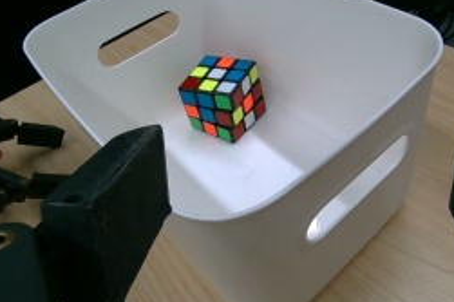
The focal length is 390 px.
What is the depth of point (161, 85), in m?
0.400
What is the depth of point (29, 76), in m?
0.828
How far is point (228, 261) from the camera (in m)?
0.184
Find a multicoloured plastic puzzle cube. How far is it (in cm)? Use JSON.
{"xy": [221, 87], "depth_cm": 35.3}
